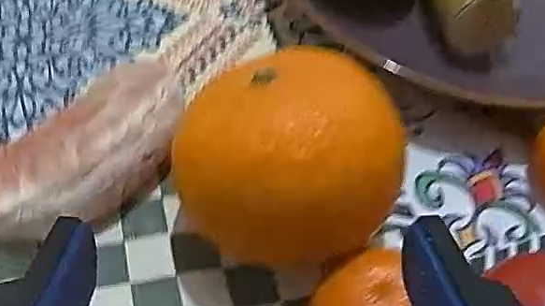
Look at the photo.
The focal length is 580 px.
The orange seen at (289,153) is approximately 6 centimetres in width.
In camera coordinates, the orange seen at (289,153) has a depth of 14 centimetres.
